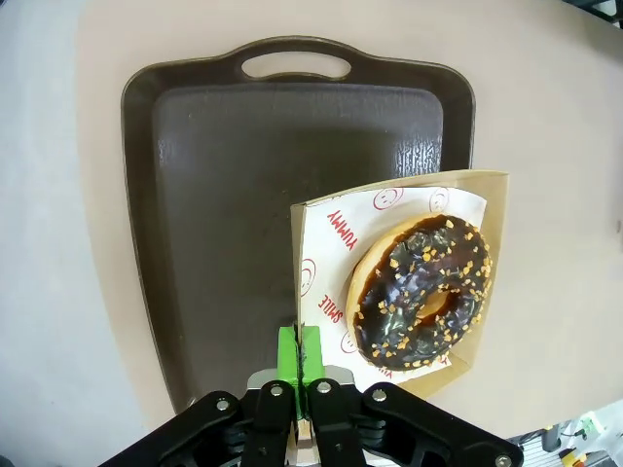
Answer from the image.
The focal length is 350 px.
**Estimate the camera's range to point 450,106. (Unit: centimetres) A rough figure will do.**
Roughly 27 centimetres from the viewpoint.

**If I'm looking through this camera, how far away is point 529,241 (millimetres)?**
Point 529,241 sits about 318 millimetres away.

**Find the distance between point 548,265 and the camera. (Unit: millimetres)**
That's 327 millimetres.

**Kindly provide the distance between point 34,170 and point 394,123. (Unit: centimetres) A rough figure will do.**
Roughly 36 centimetres in a straight line.

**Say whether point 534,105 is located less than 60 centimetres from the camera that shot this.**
yes

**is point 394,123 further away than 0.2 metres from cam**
yes

